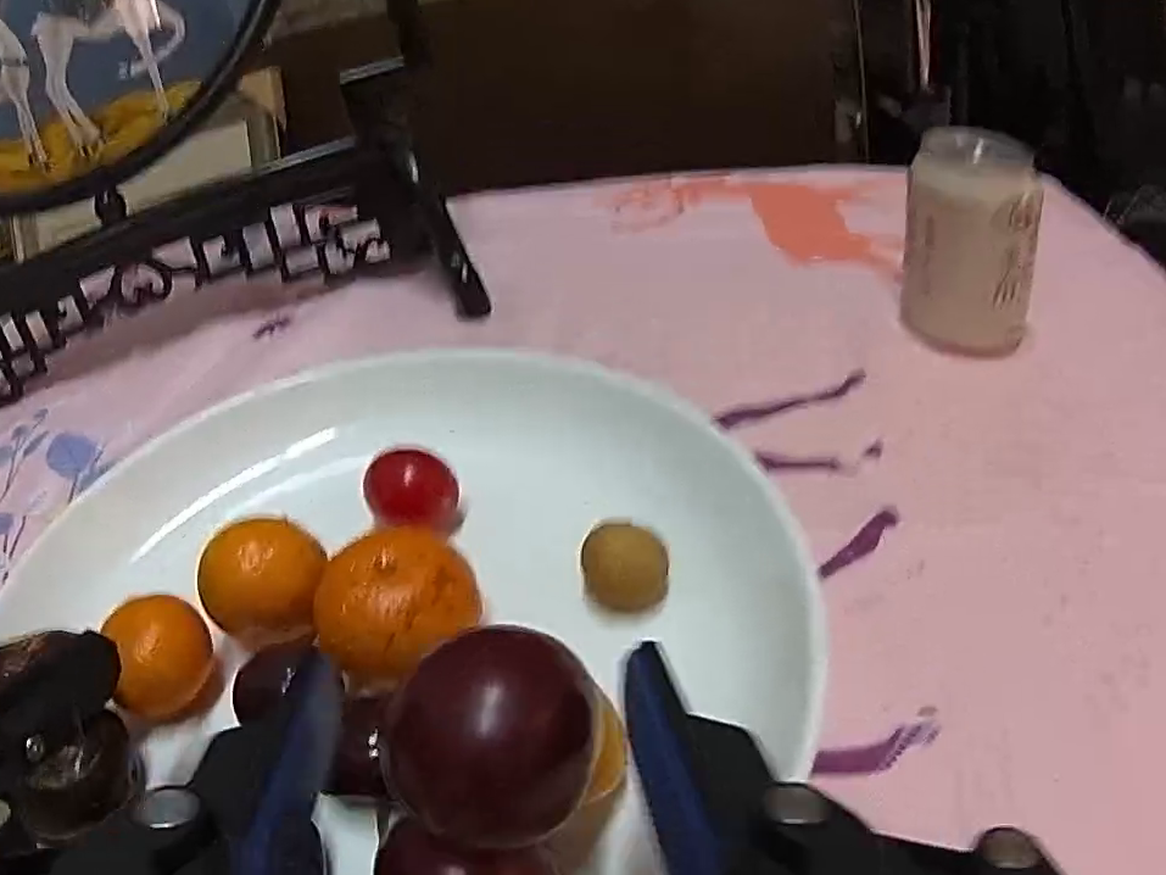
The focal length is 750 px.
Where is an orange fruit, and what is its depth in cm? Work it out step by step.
Position in the image: (262, 566)
Edges: (243, 638), (274, 518)
Apparent size = √((274 - 243)² + (638 - 518)²) = 124 px
Physical size ≈ 3.6 cm
Distance from the camera = focal length × physical size / apparent size = 750 × 3.6 / 124 = 21.8 cm
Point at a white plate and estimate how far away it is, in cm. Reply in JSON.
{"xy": [553, 451], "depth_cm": 26.0}
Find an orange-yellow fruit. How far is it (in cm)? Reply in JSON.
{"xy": [161, 637], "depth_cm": 19.5}
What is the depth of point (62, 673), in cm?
14.0
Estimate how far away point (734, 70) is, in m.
0.88
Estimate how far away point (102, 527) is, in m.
0.25
